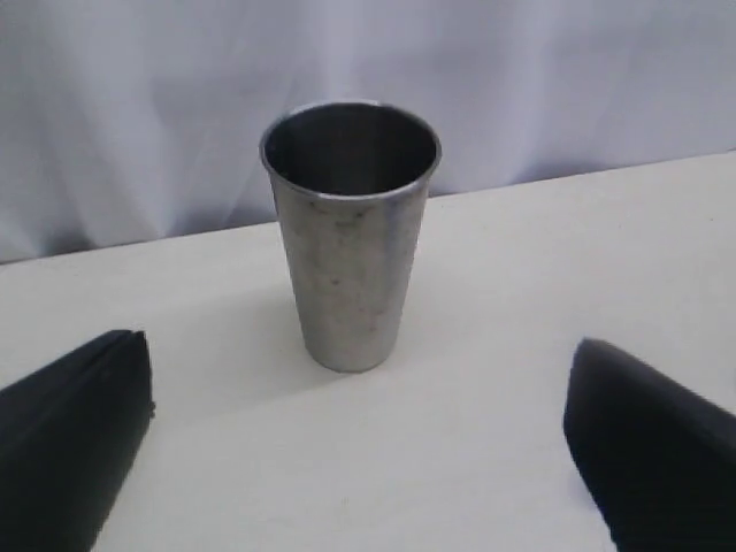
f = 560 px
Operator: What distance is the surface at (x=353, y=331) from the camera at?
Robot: 0.326 m.
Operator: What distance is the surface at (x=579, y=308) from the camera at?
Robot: 0.408 m.
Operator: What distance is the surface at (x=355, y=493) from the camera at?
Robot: 0.303 m.
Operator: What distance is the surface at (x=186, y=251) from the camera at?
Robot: 0.441 m.
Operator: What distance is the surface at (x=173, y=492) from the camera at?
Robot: 0.301 m.
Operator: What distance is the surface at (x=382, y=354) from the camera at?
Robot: 0.357 m.
